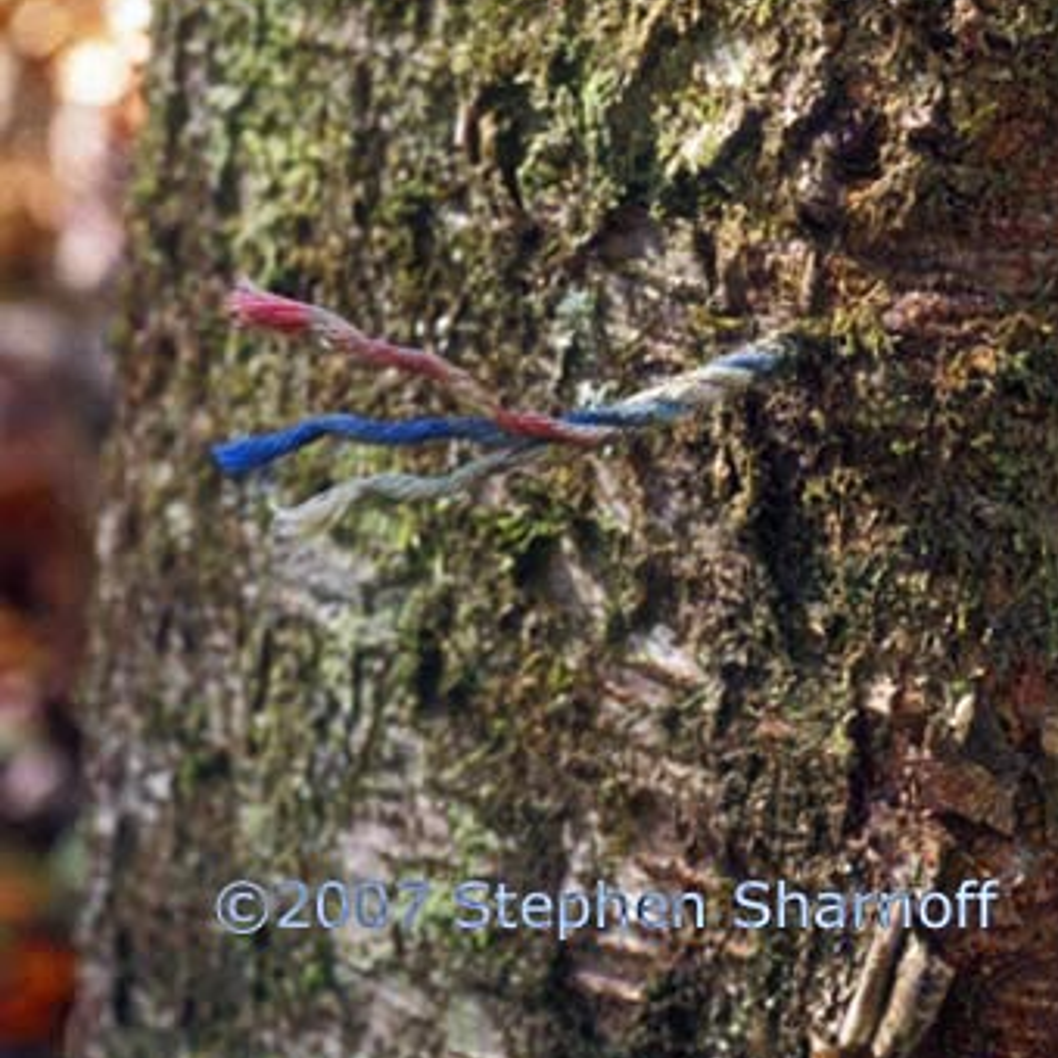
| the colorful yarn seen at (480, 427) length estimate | 0.068 m |
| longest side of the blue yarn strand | 0.065 m |
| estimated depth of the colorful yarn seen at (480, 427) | 0.407 m |
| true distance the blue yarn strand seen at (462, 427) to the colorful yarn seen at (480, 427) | 0.002 m |
